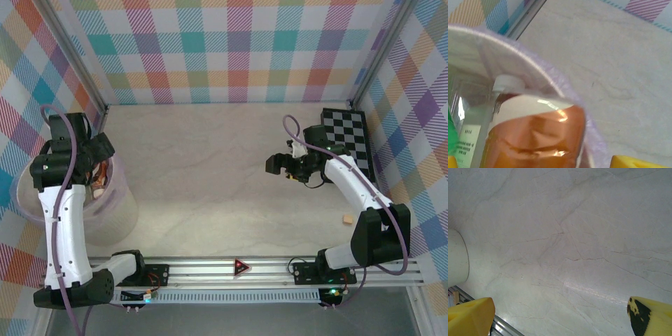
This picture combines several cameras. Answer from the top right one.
Straight-line range from the fingertips to the bin at (542, 69): 8.1 cm.
